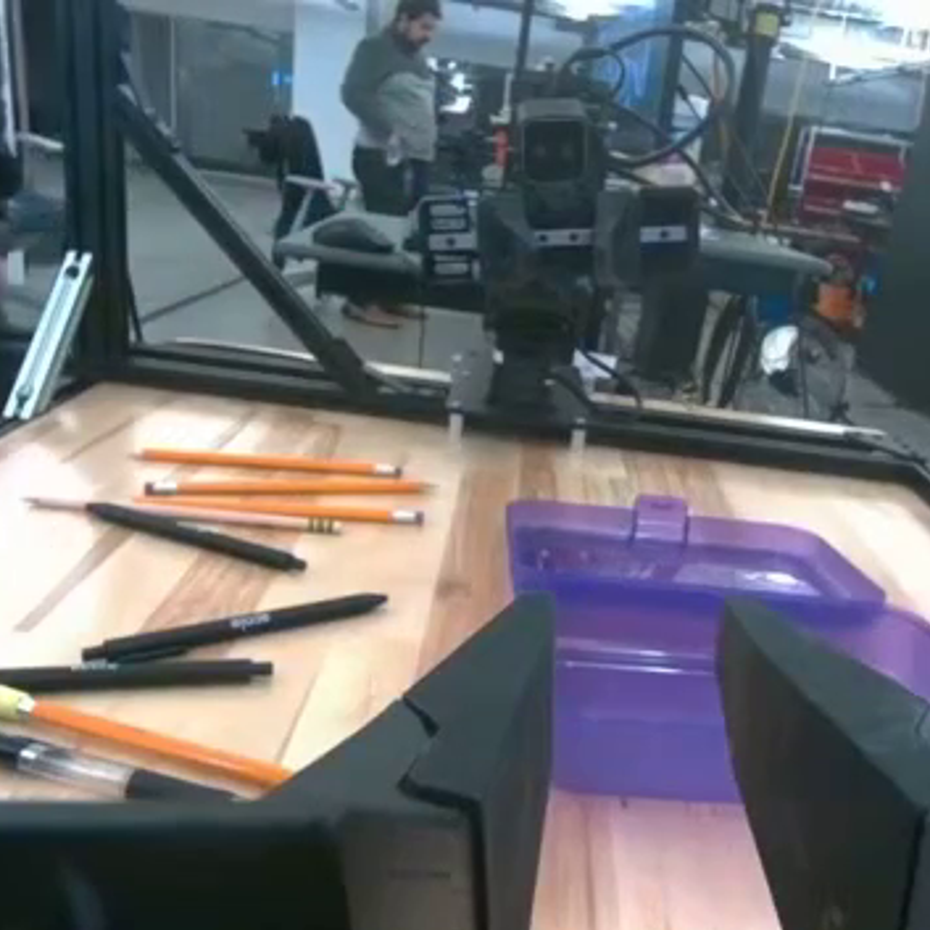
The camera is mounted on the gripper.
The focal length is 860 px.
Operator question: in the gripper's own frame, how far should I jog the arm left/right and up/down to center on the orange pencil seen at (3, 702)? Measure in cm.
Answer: left 23.1 centimetres; down 14.3 centimetres
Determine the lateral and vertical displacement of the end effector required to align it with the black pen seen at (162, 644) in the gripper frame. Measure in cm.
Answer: left 19.4 centimetres; down 15.1 centimetres
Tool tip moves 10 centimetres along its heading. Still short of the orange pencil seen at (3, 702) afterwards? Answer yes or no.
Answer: yes
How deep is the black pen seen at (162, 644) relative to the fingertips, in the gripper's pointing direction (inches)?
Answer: 9.6 inches
